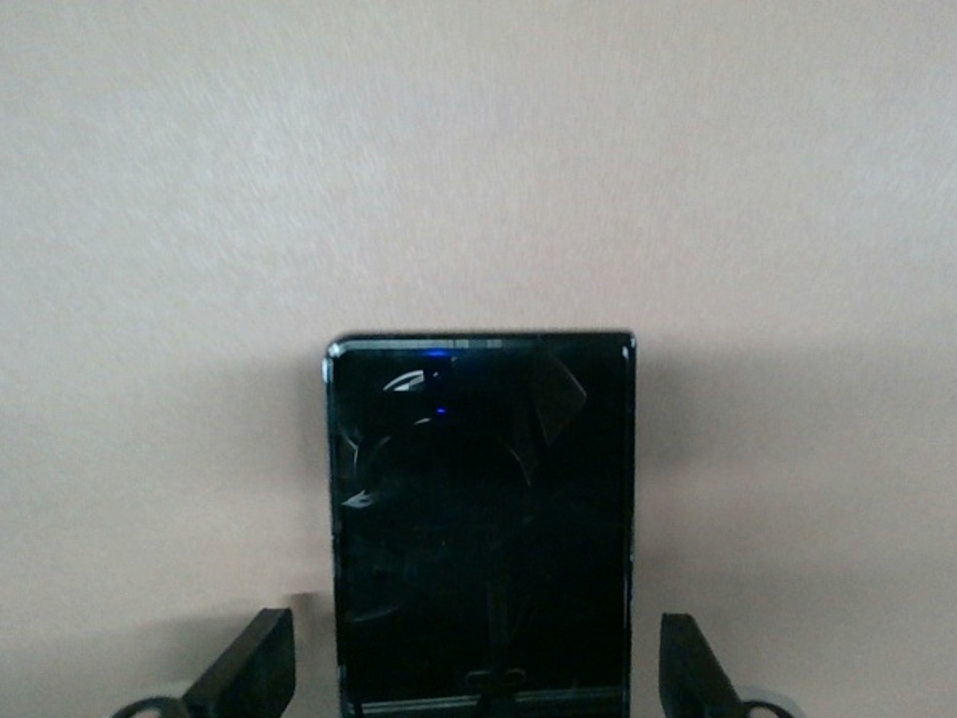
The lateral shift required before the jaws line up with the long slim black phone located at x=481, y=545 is 0.2 cm right.
